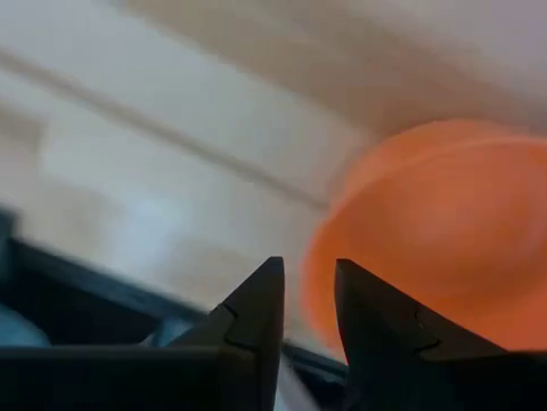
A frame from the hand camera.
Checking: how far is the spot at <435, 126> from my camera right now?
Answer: 14.1 cm
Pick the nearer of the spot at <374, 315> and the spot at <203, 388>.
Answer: the spot at <203, 388>
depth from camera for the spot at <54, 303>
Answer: 24.5 cm
